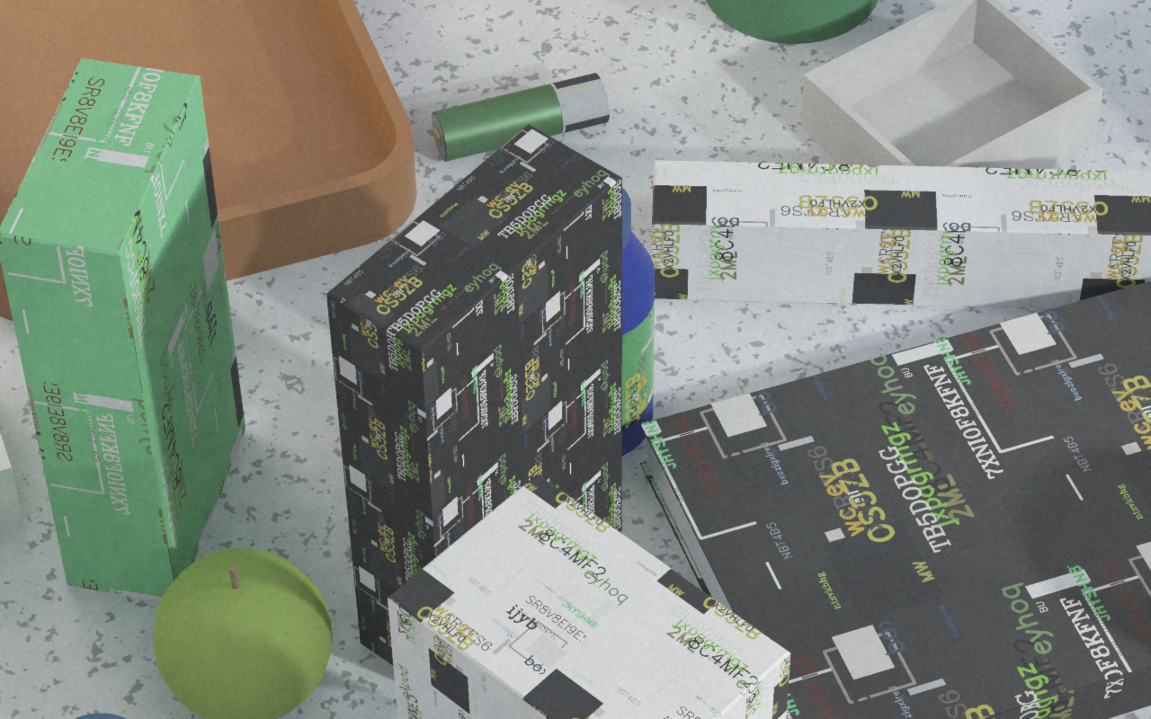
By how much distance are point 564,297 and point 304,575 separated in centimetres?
14.3

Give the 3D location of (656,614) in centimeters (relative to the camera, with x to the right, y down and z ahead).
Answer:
(2.4, 7.6, 96.4)

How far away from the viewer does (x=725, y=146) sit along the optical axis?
1320mm

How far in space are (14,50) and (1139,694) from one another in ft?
1.804

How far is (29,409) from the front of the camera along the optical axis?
4.029ft

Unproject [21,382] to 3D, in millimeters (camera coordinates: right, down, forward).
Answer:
(-212, 9, 1237)

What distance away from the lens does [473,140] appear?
1.304 meters

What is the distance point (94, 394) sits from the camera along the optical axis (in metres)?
1.084

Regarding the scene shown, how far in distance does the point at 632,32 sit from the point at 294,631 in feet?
1.230

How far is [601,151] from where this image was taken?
1.319m

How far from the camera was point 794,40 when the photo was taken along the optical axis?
1360mm

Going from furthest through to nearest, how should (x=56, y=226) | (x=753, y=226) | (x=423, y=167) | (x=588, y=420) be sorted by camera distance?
(x=423, y=167) > (x=753, y=226) > (x=588, y=420) > (x=56, y=226)

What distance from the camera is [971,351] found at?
47.70 inches

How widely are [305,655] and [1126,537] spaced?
29.5 cm

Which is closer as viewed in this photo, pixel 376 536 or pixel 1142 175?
pixel 376 536

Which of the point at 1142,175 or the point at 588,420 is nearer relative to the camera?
the point at 588,420

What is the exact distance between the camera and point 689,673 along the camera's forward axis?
950 mm
